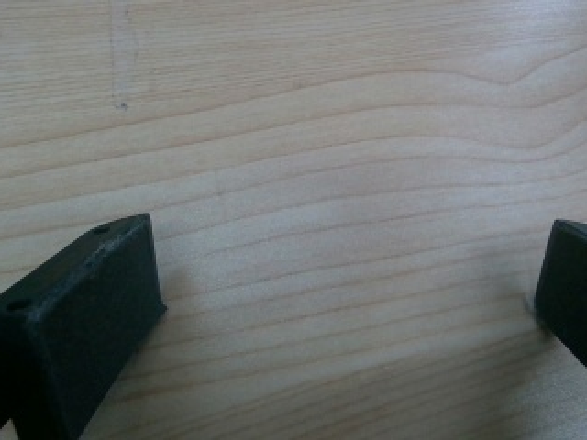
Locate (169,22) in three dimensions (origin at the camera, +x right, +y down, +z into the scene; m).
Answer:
(-0.045, -0.072, 0.146)

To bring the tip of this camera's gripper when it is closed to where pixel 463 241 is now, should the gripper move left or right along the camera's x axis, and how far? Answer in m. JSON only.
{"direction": "right", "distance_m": 0.033}

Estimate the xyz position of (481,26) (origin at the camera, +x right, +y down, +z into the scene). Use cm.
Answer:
(7.0, -7.2, 14.5)

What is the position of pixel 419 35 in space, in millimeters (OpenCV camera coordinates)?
(46, -67, 143)

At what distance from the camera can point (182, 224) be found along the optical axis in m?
0.113

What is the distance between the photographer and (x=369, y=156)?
12.1 centimetres

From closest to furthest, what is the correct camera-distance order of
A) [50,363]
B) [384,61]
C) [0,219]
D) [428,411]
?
[50,363] → [428,411] → [0,219] → [384,61]

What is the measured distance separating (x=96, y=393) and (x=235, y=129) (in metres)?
0.083

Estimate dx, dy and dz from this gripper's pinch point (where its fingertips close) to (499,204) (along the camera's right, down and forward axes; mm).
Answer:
(46, -12, 1)

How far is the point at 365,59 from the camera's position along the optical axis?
13.8 cm

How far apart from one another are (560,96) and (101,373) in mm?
154

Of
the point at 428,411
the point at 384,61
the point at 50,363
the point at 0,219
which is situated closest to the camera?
the point at 50,363

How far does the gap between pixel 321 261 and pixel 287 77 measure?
0.066m

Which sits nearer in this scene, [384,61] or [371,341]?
[371,341]

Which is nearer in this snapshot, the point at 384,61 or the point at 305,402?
the point at 305,402

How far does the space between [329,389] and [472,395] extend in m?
0.034

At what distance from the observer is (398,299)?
0.103 meters

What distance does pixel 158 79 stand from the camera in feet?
0.441

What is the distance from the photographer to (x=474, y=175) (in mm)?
118

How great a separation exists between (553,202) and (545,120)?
31 millimetres

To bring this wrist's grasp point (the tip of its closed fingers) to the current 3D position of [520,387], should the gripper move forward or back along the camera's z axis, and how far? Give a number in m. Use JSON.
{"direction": "back", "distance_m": 0.020}

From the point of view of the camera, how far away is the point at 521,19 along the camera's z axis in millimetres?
146

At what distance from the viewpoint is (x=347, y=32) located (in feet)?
0.473

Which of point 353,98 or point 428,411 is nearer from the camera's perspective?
point 428,411

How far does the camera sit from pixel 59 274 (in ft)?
0.213

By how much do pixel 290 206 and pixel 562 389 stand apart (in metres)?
0.083

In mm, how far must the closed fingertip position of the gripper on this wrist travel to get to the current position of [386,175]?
25
